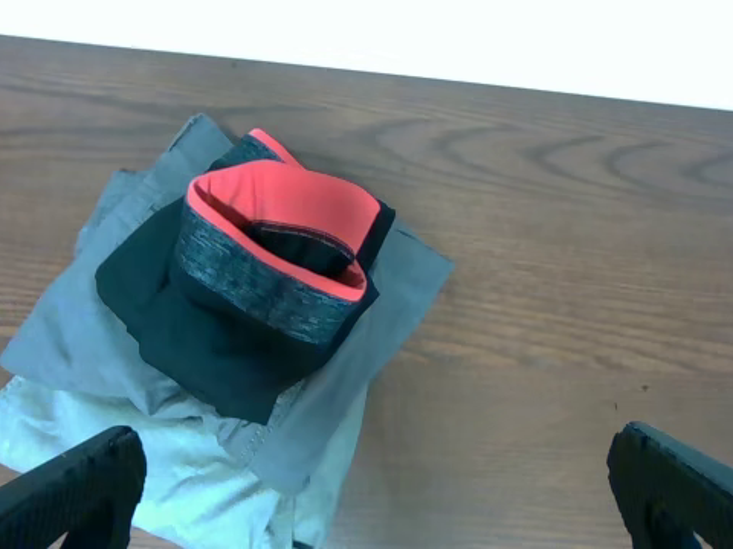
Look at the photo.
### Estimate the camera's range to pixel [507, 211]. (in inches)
about 21.5 inches

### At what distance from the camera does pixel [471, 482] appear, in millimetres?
about 433 millimetres

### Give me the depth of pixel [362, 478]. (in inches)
about 16.8 inches

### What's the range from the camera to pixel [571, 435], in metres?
about 0.456 metres

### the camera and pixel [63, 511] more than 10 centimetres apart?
no

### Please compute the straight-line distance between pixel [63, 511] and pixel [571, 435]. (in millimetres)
about 464 millimetres

